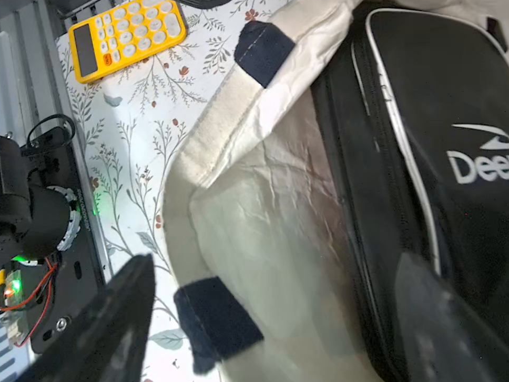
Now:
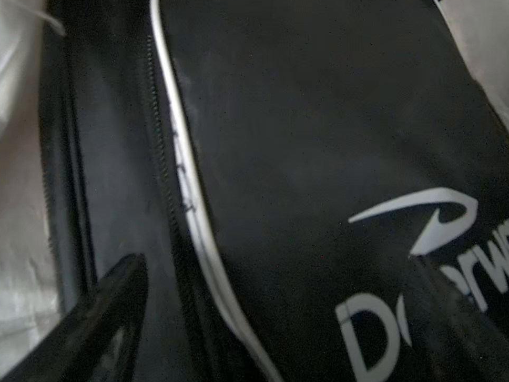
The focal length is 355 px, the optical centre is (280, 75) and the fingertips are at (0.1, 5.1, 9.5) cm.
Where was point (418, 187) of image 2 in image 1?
[488, 124]
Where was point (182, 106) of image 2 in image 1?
[383, 65]
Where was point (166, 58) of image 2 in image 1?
[375, 46]
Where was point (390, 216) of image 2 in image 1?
[472, 130]
